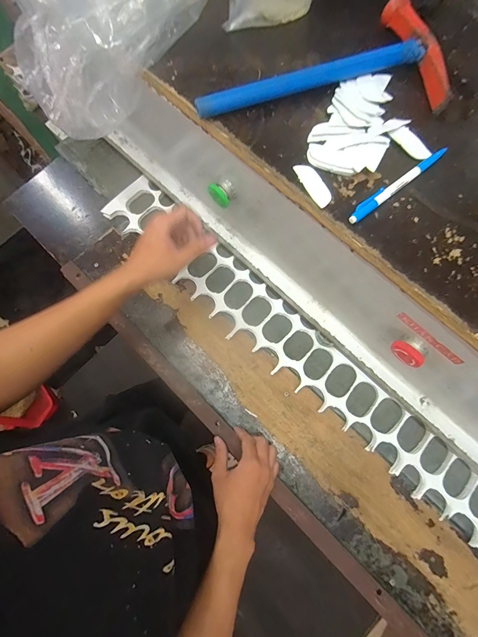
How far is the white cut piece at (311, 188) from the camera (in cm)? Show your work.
Opposite edges: (297, 165), (326, 206)
Physical size across the line of sight ≈ 5.3 cm
Apparent size = √((326 - 297)² + (206 - 165)²) = 50 px
Focal length ≈ 310 px
Distance from the camera = focal length · physical size / apparent size = 310 · 5.3 / 50 = 32.9 cm
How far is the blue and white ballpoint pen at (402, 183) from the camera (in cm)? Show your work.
Opposite edges: (348, 220), (447, 148)
Physical size across the line of sight ≈ 12.5 cm
Apparent size = √((447 - 348)² + (220 - 148)²) = 122 px
Distance from the camera = focal length · physical size / apparent size = 310 · 12.5 / 122 = 31.8 cm
